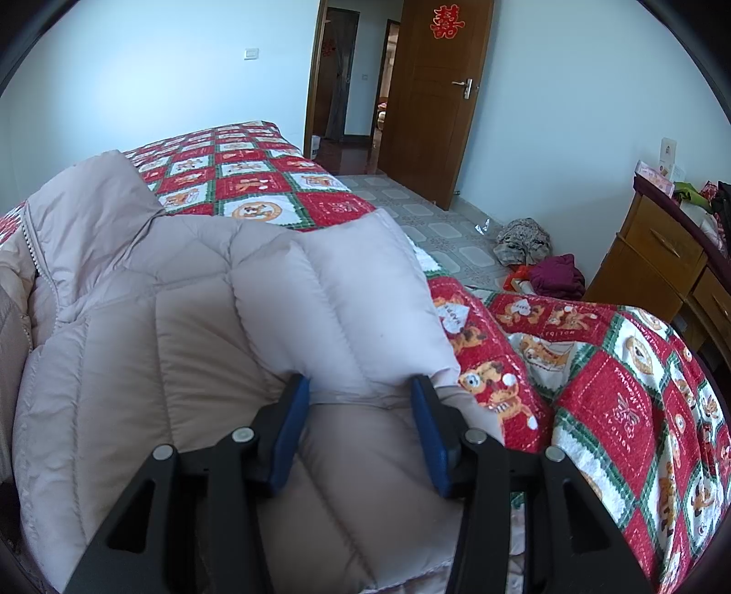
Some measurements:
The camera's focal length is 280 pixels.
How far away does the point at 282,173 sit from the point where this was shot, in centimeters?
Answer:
The depth is 36.1 centimeters.
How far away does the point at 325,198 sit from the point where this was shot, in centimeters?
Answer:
The depth is 30.8 centimeters.
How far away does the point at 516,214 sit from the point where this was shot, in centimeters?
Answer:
The depth is 142.2 centimeters.
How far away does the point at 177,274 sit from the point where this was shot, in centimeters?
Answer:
The depth is 15.2 centimeters.
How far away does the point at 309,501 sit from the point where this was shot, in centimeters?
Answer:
The depth is 7.3 centimeters.
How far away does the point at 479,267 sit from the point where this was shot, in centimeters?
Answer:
The depth is 136.1 centimeters.
